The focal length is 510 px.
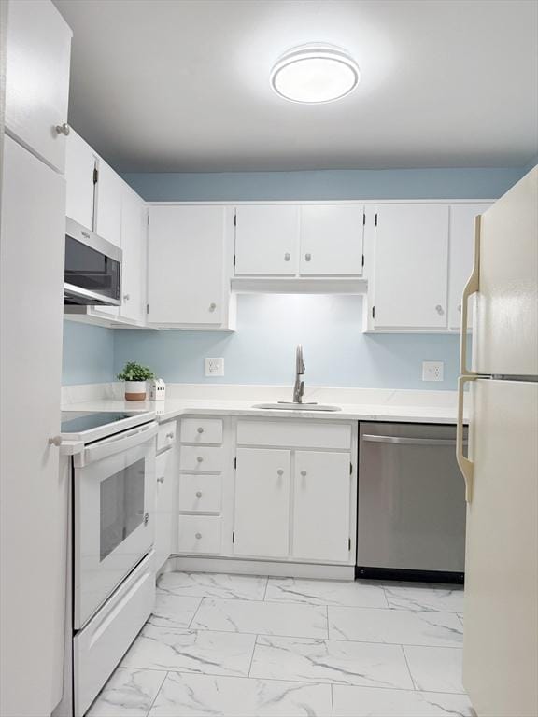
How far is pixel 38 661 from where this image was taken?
1.36m

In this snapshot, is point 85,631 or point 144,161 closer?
point 85,631

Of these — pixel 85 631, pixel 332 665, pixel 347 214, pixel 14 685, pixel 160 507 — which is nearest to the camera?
pixel 14 685

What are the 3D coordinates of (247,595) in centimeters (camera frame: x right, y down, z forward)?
(-11, 119, 258)

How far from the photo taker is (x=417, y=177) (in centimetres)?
331

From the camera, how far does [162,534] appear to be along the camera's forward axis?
2.59 metres

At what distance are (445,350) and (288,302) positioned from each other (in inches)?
41.5

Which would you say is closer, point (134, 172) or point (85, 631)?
point (85, 631)

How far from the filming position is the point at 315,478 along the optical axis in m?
2.77

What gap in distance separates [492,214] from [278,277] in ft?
5.45

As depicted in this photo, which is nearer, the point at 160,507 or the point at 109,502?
the point at 109,502

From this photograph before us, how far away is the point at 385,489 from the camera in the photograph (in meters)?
2.71

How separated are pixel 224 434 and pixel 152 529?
2.30 ft

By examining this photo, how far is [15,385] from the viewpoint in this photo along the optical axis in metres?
1.25

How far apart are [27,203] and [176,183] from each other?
2.33m

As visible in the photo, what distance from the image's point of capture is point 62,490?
1.52 metres

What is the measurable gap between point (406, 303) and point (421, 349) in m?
0.41

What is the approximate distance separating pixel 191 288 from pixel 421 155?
161 cm

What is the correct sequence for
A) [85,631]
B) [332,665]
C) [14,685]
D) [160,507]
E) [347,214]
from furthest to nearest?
[347,214] → [160,507] → [332,665] → [85,631] → [14,685]

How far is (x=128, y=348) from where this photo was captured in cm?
346

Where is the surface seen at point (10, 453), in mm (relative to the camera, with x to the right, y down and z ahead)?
(-618, 227, 1229)

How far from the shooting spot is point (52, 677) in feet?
4.89

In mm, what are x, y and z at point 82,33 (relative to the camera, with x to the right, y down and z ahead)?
(-739, -1291, 2039)
